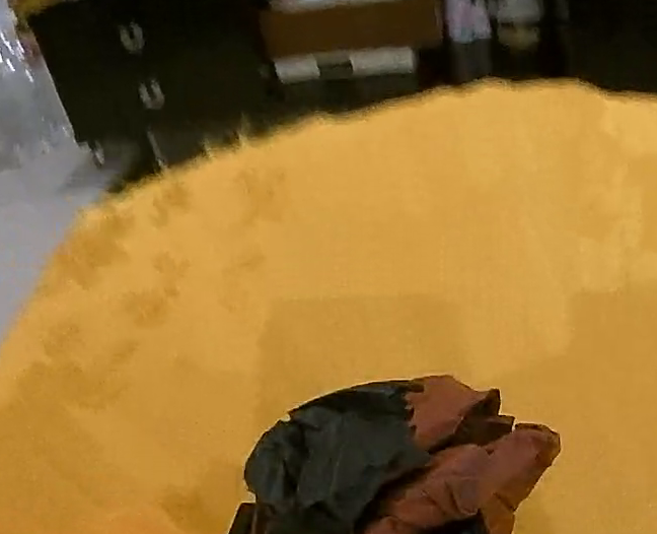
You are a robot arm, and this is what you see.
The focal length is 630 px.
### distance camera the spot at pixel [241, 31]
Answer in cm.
Approximately 117.1 cm

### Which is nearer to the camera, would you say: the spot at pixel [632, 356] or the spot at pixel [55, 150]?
The spot at pixel [632, 356]

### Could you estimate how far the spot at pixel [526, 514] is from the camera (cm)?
Approximately 19.9 cm

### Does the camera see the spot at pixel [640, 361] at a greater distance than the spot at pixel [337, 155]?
No

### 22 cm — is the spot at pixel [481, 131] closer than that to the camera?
No

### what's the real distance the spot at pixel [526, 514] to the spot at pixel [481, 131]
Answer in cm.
Approximately 28.3 cm

